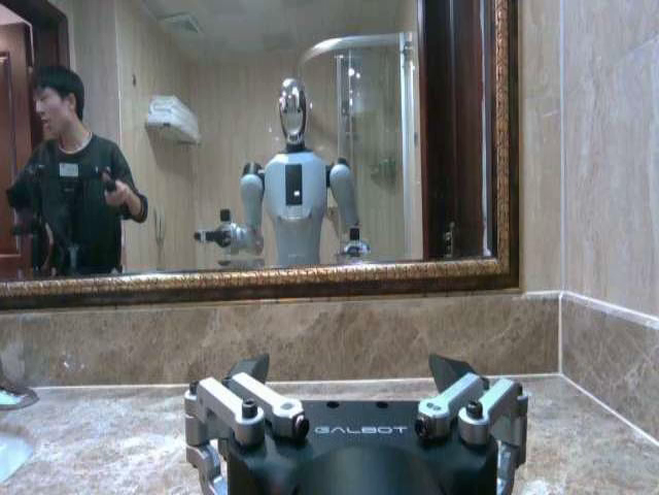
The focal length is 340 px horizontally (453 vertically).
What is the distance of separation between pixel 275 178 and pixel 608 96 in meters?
1.170

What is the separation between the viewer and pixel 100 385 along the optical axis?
2.341 feet

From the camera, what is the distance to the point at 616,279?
0.520 meters

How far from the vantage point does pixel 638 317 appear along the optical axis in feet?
1.559

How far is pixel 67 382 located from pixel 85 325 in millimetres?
103

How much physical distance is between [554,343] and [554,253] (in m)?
0.134

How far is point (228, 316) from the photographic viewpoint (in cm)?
69.3

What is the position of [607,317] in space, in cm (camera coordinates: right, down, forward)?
(44.0, 7.5, 53.3)

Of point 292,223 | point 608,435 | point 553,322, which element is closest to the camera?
point 608,435

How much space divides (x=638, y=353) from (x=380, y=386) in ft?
1.303

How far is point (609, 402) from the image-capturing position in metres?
0.531

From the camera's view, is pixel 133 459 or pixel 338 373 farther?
pixel 338 373

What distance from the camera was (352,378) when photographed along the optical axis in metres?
0.680

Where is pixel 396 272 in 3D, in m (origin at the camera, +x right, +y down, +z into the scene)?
(0.127, 0.027, 0.662)

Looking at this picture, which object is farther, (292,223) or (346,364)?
(292,223)

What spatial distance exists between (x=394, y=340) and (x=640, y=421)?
374mm

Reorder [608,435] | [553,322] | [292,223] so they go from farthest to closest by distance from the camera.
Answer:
[292,223] > [553,322] > [608,435]

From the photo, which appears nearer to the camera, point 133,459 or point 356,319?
point 133,459

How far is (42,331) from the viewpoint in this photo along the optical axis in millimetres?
716

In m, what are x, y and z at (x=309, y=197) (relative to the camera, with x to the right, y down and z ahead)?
(-0.101, -0.187, 1.459)

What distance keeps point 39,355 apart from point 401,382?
0.771m

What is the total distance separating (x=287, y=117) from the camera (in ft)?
4.676

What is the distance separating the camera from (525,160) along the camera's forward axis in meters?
0.670
